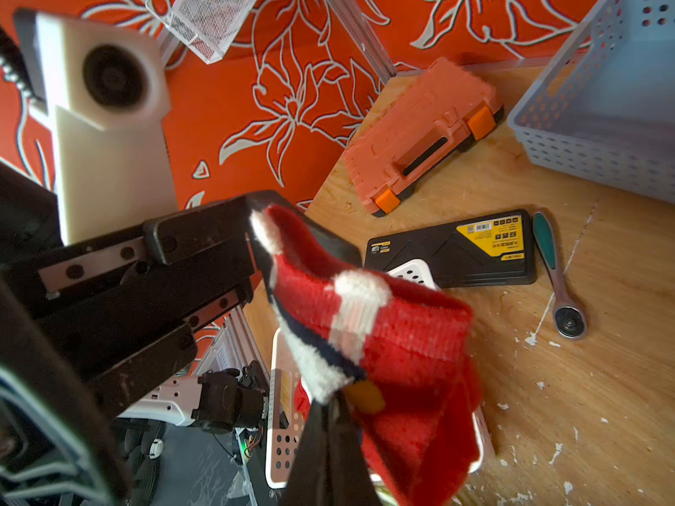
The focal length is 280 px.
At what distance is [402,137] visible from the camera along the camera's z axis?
53.2 centimetres

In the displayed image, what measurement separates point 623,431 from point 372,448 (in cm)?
31.8

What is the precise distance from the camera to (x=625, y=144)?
34.2cm

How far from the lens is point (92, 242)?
0.322ft

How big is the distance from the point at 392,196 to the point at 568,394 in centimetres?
35.0

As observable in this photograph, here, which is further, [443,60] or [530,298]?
[443,60]

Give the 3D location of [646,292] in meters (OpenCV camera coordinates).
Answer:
(0.301, 0.035, 0.287)

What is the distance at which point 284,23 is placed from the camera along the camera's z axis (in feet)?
2.031

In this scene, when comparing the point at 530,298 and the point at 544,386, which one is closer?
the point at 544,386

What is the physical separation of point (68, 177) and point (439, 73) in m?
0.595

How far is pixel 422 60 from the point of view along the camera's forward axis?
2.216ft

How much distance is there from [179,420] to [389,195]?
489 millimetres

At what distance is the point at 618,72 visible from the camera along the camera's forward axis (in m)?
0.379

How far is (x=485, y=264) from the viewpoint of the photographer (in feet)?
1.223

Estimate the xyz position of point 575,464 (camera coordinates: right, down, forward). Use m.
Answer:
(0.220, 0.183, 0.274)

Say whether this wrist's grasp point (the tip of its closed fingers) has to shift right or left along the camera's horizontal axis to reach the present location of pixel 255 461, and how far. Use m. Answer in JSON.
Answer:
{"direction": "left", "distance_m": 0.149}

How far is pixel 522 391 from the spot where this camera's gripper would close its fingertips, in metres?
0.316

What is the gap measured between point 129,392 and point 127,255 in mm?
48

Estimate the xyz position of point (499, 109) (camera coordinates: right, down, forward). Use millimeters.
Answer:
(255, -212, 451)

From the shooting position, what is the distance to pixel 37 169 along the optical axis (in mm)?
494

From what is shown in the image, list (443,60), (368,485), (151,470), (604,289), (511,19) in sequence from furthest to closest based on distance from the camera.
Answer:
1. (151,470)
2. (443,60)
3. (511,19)
4. (604,289)
5. (368,485)

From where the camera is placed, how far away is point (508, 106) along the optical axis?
1.568 ft

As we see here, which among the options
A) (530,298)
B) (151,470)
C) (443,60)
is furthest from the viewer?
(151,470)

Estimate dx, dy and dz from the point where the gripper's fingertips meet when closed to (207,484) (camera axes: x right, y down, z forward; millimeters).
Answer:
(-270, 401, 496)

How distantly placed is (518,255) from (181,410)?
0.518 meters

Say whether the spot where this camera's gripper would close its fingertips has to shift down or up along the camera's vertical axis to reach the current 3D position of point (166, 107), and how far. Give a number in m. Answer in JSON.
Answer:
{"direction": "up", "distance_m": 0.105}

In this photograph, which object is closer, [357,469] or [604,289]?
[357,469]
